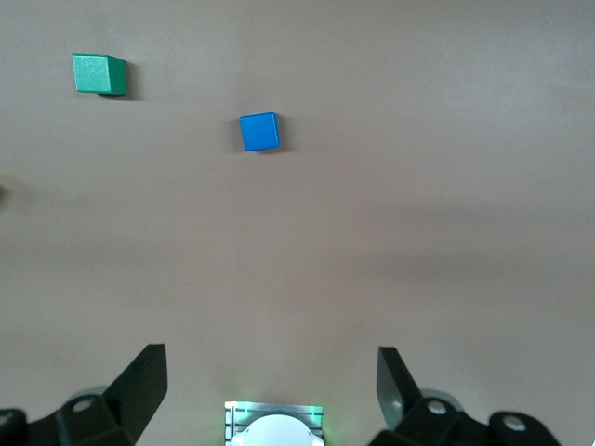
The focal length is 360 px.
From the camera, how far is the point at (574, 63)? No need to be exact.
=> ~53 centimetres.
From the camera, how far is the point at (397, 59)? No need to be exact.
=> ~53 centimetres.
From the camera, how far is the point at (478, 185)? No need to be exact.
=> ~58 centimetres.
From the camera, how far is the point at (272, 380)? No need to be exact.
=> ~69 centimetres.
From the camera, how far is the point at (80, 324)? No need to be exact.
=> ~66 centimetres.
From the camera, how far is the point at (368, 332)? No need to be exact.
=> ~66 centimetres.
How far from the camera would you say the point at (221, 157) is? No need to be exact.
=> ~57 centimetres.
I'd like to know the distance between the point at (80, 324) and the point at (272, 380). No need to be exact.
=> ~37 centimetres.
